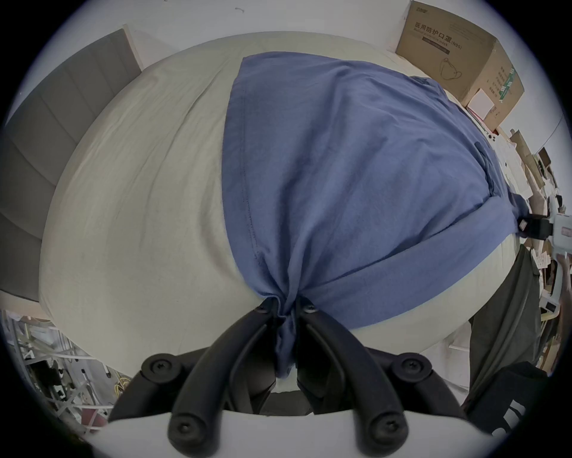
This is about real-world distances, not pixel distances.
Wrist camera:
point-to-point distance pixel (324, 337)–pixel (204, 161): 15.6 cm
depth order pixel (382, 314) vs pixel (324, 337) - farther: Pixel (382, 314)
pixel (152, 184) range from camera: 12.6 cm
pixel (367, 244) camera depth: 11.3 cm
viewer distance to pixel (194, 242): 11.4 cm
